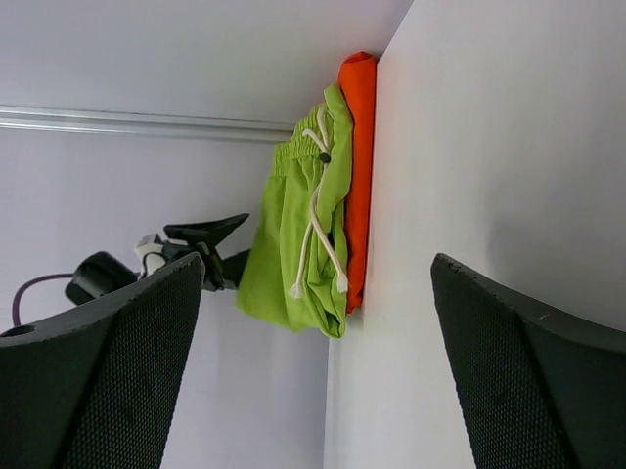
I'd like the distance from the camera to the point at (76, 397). Around 70 mm
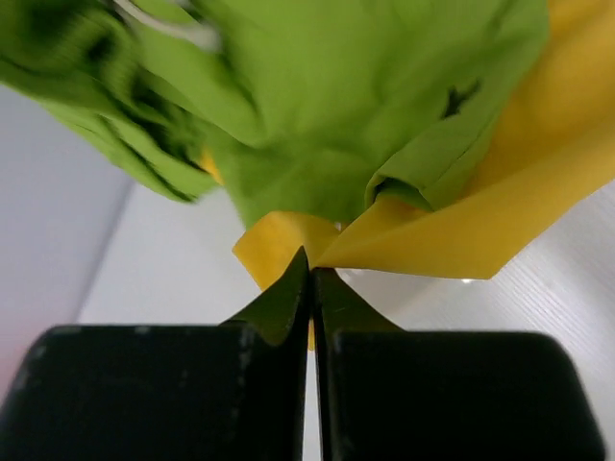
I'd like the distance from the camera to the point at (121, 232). Around 597 mm
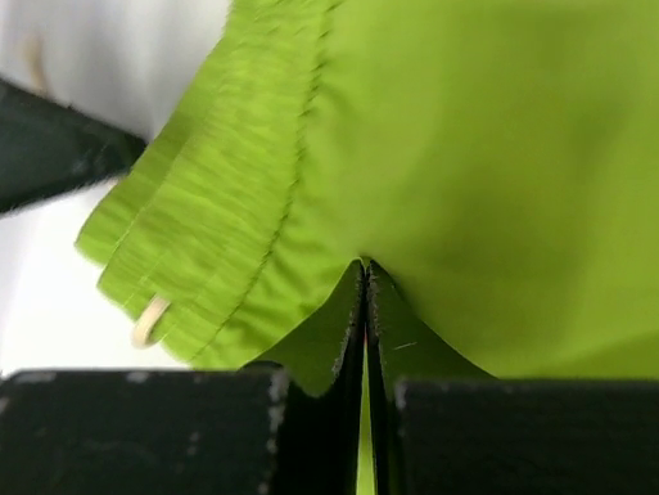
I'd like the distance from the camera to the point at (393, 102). Around 170 mm
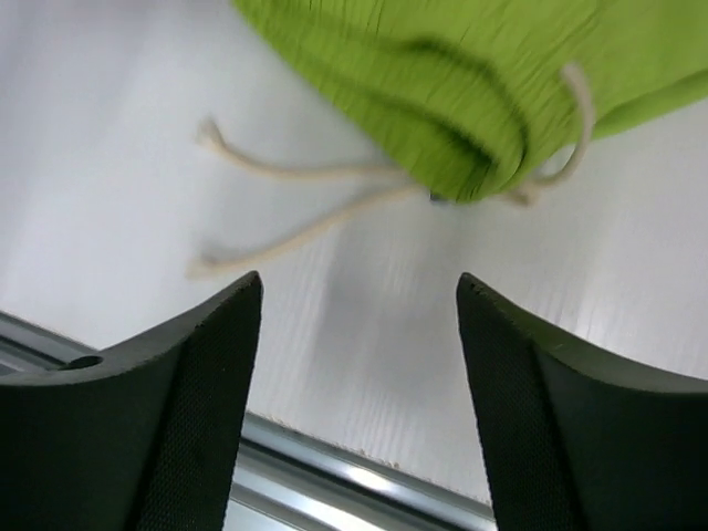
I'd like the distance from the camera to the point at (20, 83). Around 291 mm
